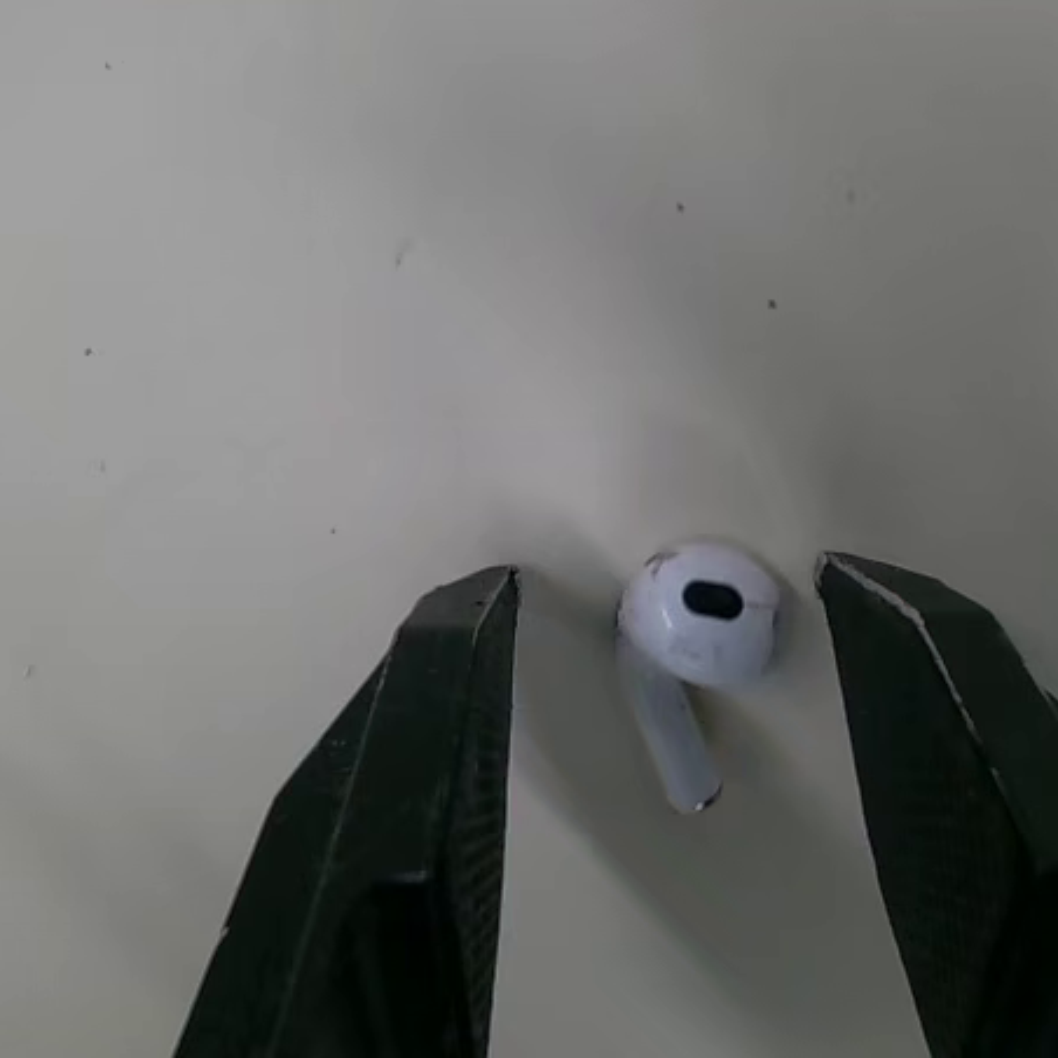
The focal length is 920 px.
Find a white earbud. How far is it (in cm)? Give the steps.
Position in the image: (698, 607)
Opposite edges: (650, 749), (727, 546)
Apparent size = √((727 - 650)² + (749 - 546)²) = 217 px
Physical size ≈ 2.4 cm
Distance = focal length · physical size / apparent size = 920 · 2.4 / 217 = 10.2 cm
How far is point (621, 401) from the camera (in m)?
0.10
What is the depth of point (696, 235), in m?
0.10
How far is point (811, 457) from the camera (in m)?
0.10
